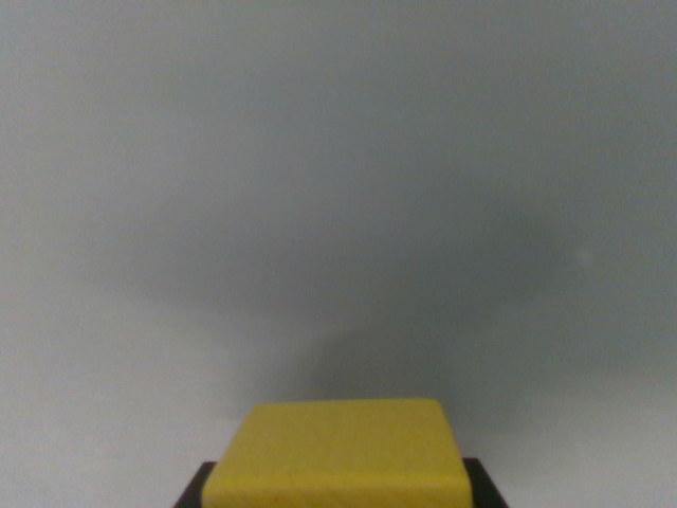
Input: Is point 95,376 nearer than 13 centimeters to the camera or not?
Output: Nope
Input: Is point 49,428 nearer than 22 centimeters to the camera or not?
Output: Yep
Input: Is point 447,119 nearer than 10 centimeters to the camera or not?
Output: Nope
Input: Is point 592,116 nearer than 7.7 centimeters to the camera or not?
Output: Nope
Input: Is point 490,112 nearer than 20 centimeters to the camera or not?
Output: Yep
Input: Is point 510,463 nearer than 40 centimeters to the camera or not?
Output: Yep
